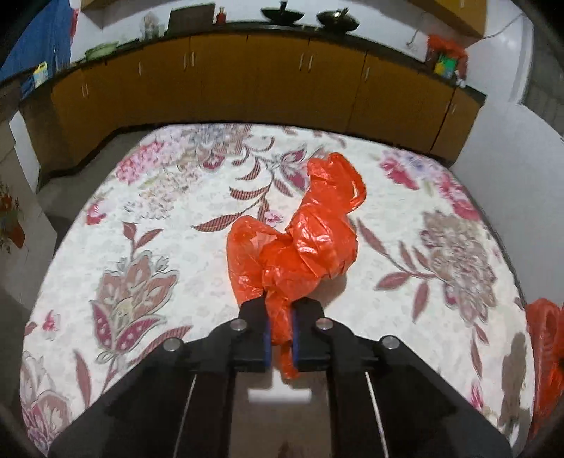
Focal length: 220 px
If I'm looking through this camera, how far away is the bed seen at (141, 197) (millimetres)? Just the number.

187

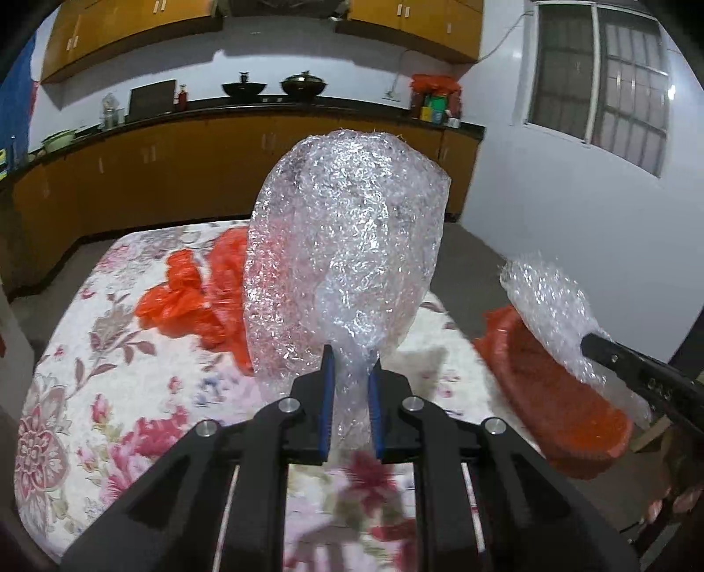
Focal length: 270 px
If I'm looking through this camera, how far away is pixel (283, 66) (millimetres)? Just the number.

1499

